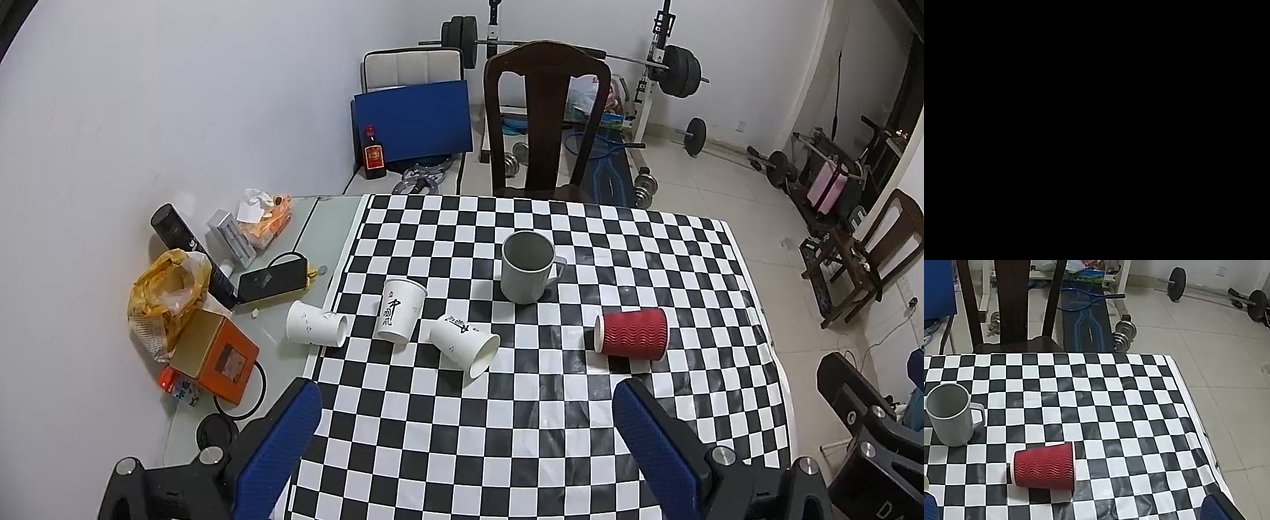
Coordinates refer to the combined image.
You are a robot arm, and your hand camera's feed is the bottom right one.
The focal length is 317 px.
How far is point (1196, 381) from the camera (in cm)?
189.5
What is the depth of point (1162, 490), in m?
0.58
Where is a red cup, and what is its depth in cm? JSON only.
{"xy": [1044, 465], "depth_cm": 51.1}
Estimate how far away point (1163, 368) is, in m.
0.81
